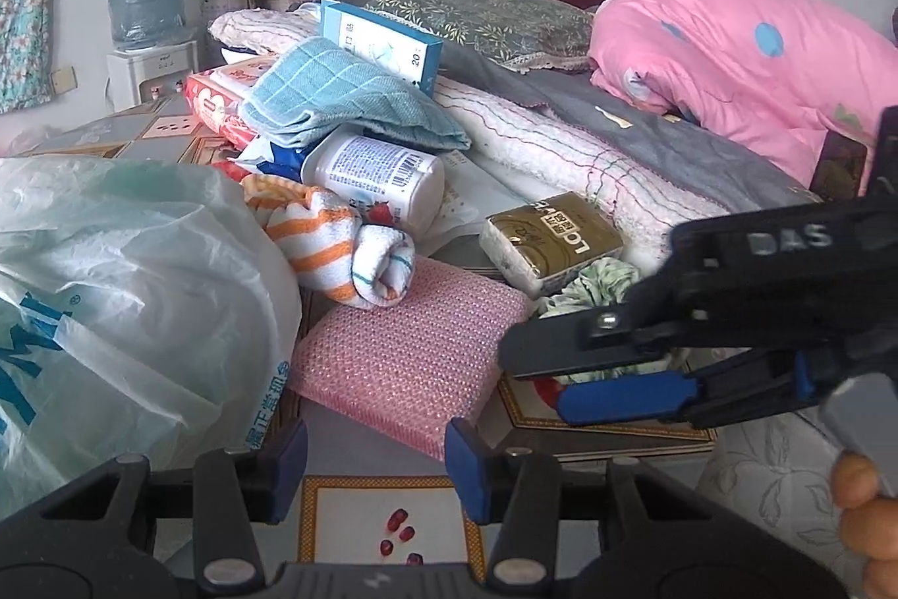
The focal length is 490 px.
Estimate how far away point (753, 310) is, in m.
0.10
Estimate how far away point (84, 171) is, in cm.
15.6
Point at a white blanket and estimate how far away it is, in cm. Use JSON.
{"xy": [556, 148], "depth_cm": 31.9}
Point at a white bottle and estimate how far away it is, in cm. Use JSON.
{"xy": [378, 181], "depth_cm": 25.0}
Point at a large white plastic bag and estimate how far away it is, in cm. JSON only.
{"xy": [62, 326], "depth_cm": 12.8}
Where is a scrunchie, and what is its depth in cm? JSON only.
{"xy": [602, 283], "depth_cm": 23.0}
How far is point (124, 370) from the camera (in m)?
0.14
